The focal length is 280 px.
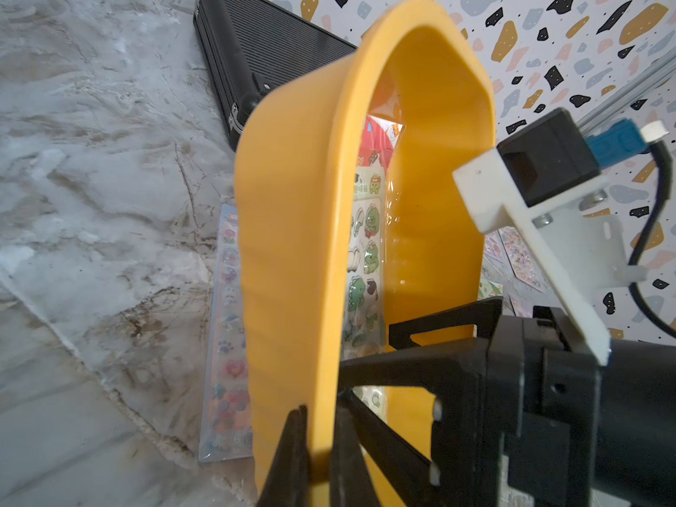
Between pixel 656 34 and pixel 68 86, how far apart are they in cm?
93.2

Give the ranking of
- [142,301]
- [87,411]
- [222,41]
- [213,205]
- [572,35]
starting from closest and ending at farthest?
1. [87,411]
2. [142,301]
3. [213,205]
4. [222,41]
5. [572,35]

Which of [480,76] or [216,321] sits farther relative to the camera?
[216,321]

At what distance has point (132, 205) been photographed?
20.7 centimetres

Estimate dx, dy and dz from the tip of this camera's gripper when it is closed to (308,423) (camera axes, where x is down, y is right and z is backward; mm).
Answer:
(-12, -2, 21)

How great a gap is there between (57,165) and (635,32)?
2.990 ft

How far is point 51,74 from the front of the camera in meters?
0.22

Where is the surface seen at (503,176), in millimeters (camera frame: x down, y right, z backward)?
(-28, 65, -118)

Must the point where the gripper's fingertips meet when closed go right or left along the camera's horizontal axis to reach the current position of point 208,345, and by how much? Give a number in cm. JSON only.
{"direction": "left", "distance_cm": 8.5}

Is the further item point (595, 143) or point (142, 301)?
point (142, 301)

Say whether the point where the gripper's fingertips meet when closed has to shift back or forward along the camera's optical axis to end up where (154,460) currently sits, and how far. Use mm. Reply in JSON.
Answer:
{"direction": "forward", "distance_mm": 55}

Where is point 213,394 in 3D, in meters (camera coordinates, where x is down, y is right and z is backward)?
(0.087, -0.082, -0.178)

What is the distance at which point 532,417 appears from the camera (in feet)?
0.29

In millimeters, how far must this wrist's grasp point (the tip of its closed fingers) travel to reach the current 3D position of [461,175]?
108

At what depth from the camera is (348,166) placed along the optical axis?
68mm

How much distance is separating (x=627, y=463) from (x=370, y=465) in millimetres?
100

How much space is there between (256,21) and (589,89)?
2.431ft

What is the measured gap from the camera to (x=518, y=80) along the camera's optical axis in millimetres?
637

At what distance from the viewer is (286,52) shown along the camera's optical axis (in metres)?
0.32

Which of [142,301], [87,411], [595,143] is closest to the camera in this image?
[595,143]

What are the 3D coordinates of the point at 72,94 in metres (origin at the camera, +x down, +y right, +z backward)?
(-0.120, -0.215, -0.222)

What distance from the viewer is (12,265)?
0.496 ft

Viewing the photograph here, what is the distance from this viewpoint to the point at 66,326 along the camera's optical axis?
15.3 cm

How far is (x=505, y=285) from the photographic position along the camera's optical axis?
50.2 centimetres

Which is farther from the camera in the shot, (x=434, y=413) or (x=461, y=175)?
(x=461, y=175)

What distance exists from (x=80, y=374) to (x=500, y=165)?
23.0 cm

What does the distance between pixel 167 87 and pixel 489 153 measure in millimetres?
308
